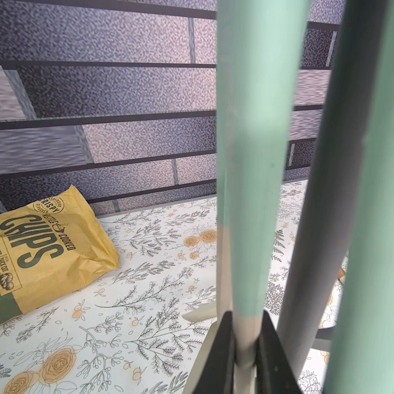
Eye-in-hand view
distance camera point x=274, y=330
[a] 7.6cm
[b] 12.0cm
[a] 7.6cm
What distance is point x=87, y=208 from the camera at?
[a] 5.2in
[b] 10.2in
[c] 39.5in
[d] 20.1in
[d] 20.1in
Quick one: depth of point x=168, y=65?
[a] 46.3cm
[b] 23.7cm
[a] 46.3cm
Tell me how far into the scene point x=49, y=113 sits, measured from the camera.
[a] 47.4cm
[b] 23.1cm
[a] 47.4cm
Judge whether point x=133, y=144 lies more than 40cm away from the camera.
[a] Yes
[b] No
[a] Yes
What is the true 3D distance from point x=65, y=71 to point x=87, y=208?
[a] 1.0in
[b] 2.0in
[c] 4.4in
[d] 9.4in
[d] 9.4in
